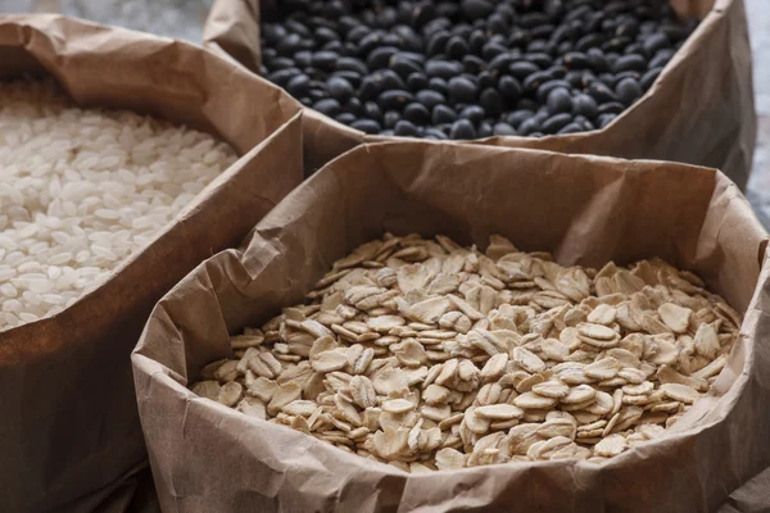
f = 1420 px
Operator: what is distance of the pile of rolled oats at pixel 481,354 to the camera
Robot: around 332 millimetres
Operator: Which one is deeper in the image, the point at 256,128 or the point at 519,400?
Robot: the point at 256,128
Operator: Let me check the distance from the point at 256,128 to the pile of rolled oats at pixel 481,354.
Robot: around 105 millimetres
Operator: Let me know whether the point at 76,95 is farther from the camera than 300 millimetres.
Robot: yes
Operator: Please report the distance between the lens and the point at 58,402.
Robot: around 329 millimetres
